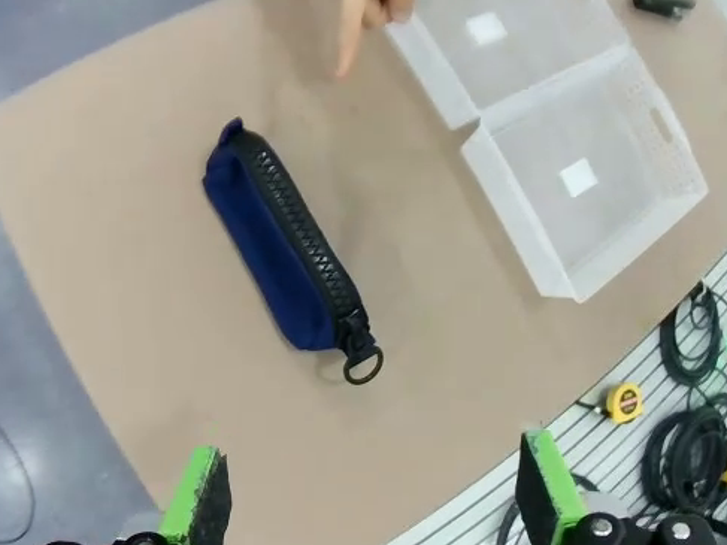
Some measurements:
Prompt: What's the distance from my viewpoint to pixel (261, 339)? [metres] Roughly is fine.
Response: 0.50

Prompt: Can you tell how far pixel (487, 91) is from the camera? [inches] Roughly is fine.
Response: 24

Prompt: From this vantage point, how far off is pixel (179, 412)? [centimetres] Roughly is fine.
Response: 48

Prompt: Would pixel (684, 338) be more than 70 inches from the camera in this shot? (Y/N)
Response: N

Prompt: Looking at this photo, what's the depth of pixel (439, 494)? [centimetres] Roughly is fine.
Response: 54

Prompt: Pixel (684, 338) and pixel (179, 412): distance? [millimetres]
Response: 817

